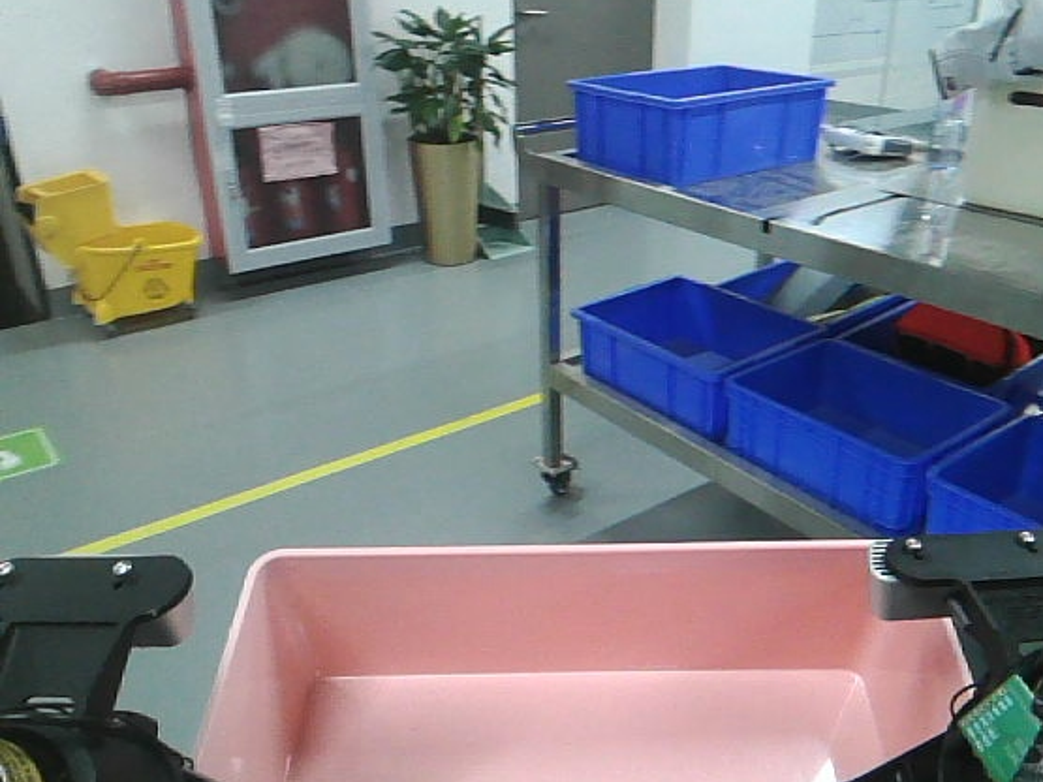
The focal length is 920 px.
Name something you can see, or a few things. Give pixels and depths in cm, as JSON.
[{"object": "pink plastic bin", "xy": [500, 709], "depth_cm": 48.7}]
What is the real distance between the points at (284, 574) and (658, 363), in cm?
162.1
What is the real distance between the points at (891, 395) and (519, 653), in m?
1.54
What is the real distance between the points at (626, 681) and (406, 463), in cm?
206.2
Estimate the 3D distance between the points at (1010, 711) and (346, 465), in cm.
237.2
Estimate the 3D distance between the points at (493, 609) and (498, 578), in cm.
2.6
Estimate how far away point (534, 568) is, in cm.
44.6
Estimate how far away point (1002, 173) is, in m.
1.65
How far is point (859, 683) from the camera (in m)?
0.50
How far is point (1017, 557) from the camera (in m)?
0.35
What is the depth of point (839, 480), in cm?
167.9
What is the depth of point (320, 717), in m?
0.48
